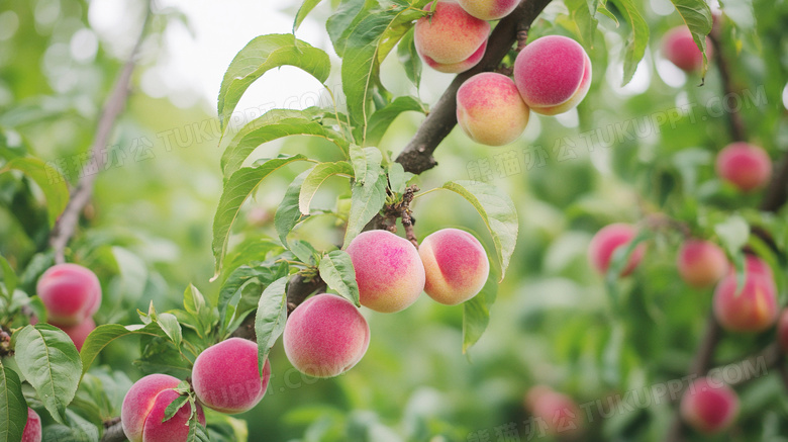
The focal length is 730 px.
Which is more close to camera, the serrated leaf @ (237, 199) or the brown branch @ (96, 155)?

The serrated leaf.

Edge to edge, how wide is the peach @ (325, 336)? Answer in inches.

2.7in.

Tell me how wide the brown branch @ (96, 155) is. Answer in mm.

21mm.

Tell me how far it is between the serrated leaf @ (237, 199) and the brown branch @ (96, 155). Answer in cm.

51.7cm.

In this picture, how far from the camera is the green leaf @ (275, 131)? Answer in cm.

57.1cm.

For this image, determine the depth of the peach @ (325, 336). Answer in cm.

56.3cm.

